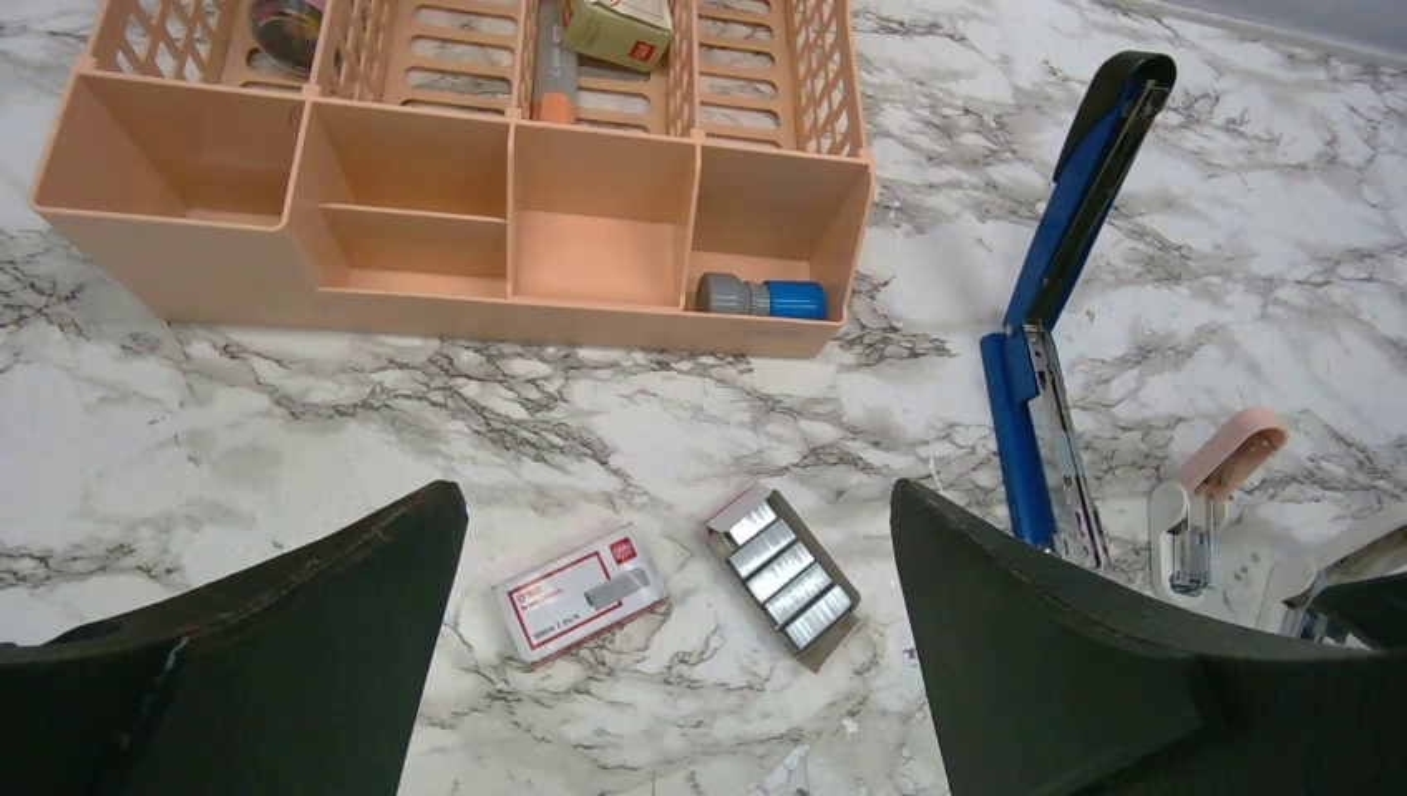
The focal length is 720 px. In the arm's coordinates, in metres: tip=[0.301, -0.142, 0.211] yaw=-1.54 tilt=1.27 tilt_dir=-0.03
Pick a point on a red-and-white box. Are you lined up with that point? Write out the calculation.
Red-and-white box: pixel (573, 597)
Going straight down, the gripper lands at: (603, 604)
Offset right in the picture ≈ -0.014 m
Offset up in the picture ≈ 0.002 m
Picture right, in the arm's axes = (cos(yaw), sin(yaw)) = (cos(-1.54), sin(-1.54)) = (0.031, -1.000)
Picture up, in the arm's axes = (-sin(yaw), cos(yaw)) = (1.000, 0.031)
Move = offset right * picture right + offset up * picture up = -0.014 * (0.031, -1.000) + 0.002 * (1.000, 0.031) = (0.002, 0.014) m
New position = tip + move = (0.301, -0.142) + (0.002, 0.014) = (0.303, -0.128) m
Length of the move = sqrt(0.002^2 + 0.014^2) = 0.014 m
Lined up (within 0.02 m)? 0.014 < 0.02, so yes
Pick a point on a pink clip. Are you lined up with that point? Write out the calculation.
Pink clip: pixel (1253, 435)
Going straight down, the gripper lands at: (603, 604)
Offset right in the picture ≈ 0.318 m
Offset up in the picture ≈ 0.082 m
Picture right, in the arm's axes = (cos(yaw), sin(yaw)) = (cos(-1.54), sin(-1.54)) = (0.031, -1.000)
Picture up, in the arm's axes = (-sin(yaw), cos(yaw)) = (1.000, 0.031)
Move = offset right * picture right + offset up * picture up = 0.318 * (0.031, -1.000) + 0.082 * (1.000, 0.031) = (0.092, -0.315) m
New position = tip + move = (0.301, -0.142) + (0.092, -0.315) = (0.393, -0.457) m
Length of the move = sqrt(0.092^2 + (-0.315)^2) = 0.328 m
Lined up (within 0.02 m)? 0.328 >= 0.02, so no
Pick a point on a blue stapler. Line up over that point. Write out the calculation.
Blue stapler: pixel (1125, 98)
Going straight down, the gripper lands at: (603, 604)
Offset right in the picture ≈ 0.213 m
Offset up in the picture ≈ 0.211 m
Picture right, in the arm's axes = (cos(yaw), sin(yaw)) = (cos(-1.54), sin(-1.54)) = (0.031, -1.000)
Picture up, in the arm's axes = (-sin(yaw), cos(yaw)) = (1.000, 0.031)
Move = offset right * picture right + offset up * picture up = 0.213 * (0.031, -1.000) + 0.211 * (1.000, 0.031) = (0.218, -0.206) m
New position = tip + move = (0.301, -0.142) + (0.218, -0.206) = (0.519, -0.348) m
Length of the move = sqrt(0.218^2 + (-0.206)^2) = 0.300 m
Lined up before moving (within 0.02 m)? 0.300 >= 0.02, so no
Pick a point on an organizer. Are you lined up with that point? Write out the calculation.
Organizer: pixel (462, 191)
Going straight down, the gripper lands at: (603, 604)
Offset right in the picture ≈ -0.079 m
Offset up in the picture ≈ 0.185 m
Picture right, in the arm's axes = (cos(yaw), sin(yaw)) = (cos(-1.54), sin(-1.54)) = (0.031, -1.000)
Picture up, in the arm's axes = (-sin(yaw), cos(yaw)) = (1.000, 0.031)
Move = offset right * picture right + offset up * picture up = -0.079 * (0.031, -1.000) + 0.185 * (1.000, 0.031) = (0.183, 0.085) m
New position = tip + move = (0.301, -0.142) + (0.183, 0.085) = (0.484, -0.057) m
Length of the move = sqrt(0.183^2 + 0.085^2) = 0.202 m
Lined up (within 0.02 m)? 0.202 >= 0.02, so no
